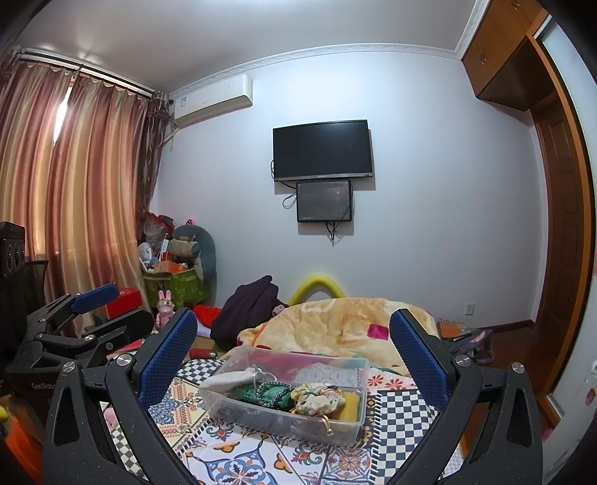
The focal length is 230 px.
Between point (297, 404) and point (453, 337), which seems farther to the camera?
point (453, 337)

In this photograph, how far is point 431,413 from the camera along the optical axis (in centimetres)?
26.7

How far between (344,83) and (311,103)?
33.0cm

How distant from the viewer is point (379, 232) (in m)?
1.57

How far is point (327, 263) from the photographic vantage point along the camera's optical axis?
5.597ft

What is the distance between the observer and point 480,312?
138.3 centimetres

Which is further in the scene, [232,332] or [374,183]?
[374,183]

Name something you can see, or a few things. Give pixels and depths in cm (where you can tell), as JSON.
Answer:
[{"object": "clear plastic box", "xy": [284, 418]}, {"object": "white cloth", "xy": [230, 379], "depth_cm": 30.8}, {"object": "dark garment", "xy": [246, 310], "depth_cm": 102.2}, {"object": "floral scrunchie", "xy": [317, 399], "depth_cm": 25.4}, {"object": "beige blanket", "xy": [347, 328], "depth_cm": 83.6}]

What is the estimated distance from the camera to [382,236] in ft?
5.15

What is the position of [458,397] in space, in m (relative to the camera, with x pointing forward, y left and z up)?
(0.049, -0.055, -0.050)

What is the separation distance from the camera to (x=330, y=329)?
86.8 centimetres

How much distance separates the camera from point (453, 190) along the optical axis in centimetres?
136.6

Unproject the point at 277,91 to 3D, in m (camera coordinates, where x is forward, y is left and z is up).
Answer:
(1.646, 0.122, 1.327)

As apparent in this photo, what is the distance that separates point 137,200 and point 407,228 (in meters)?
2.33

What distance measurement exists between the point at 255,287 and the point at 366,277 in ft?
2.85

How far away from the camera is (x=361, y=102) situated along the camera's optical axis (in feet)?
4.84

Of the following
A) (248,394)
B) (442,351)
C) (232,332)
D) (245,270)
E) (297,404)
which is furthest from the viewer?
(245,270)

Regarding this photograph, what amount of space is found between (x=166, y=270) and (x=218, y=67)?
1.91 m
